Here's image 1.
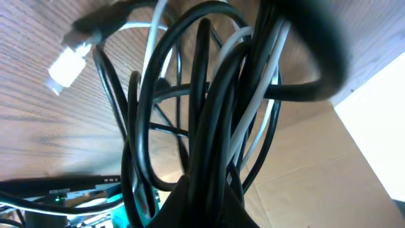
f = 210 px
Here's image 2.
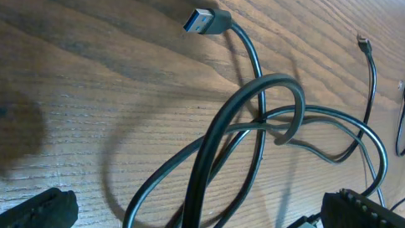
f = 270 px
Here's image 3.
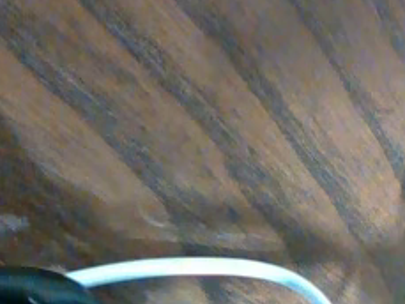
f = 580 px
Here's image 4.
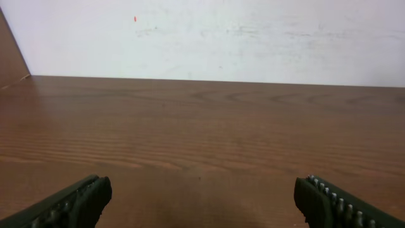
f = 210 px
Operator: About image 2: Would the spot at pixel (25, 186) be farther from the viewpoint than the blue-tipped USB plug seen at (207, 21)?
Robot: Nope.
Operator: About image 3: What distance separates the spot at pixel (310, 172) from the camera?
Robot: 10.3 cm.
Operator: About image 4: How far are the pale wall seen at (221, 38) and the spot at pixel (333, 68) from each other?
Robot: 33.6 cm.
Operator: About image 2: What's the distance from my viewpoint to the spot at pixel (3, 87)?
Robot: 9.9 cm.
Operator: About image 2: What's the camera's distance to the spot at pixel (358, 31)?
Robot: 30.6 cm.
